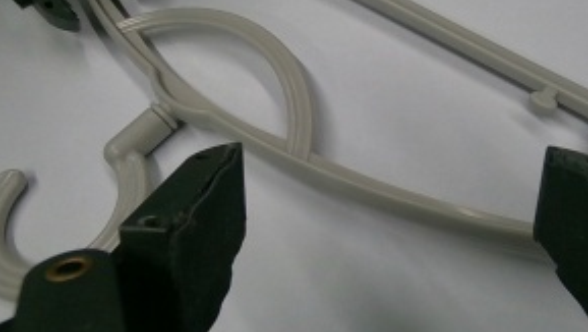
[request] ok so pixel (523, 223) and pixel (584, 288), which one is further away from the camera in this shot
Tell me briefly.
[reply] Pixel (523, 223), by depth.
[request] ok so pixel (444, 243) and pixel (302, 51), which one is further away from the camera in this shot
Tell me briefly.
[reply] Pixel (302, 51), by depth.
[request] ok so pixel (157, 121) and pixel (403, 298), which one is further away from the camera in this shot
Tell me briefly.
[reply] Pixel (157, 121), by depth.
[request] Could you work out the distance between pixel (578, 220) and pixel (403, 298)? Roughly is fine. Tell me briefly.
[reply] About 7 cm, straight-line.
[request] Depth of pixel (578, 220) from the viewer? Roughly is fine. Tell me briefly.
[reply] 8 cm from the camera.
[request] Between pixel (444, 243) and pixel (302, 51), how far is it? Roughly is fine. Answer in a sentence.
[reply] That's roughly 11 cm.
